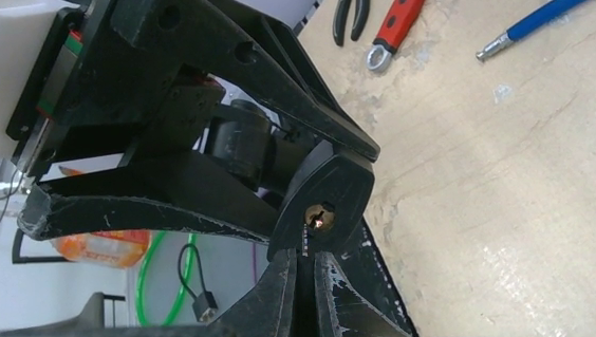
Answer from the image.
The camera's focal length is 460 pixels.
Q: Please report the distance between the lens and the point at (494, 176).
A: Roughly 0.369 metres.
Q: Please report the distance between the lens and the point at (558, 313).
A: Roughly 0.302 metres.
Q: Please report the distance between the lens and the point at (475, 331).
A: Roughly 0.345 metres.
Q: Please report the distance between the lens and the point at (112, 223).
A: Roughly 0.182 metres.
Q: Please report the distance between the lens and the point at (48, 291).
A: Roughly 2.694 metres.
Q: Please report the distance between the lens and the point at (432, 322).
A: Roughly 0.376 metres.
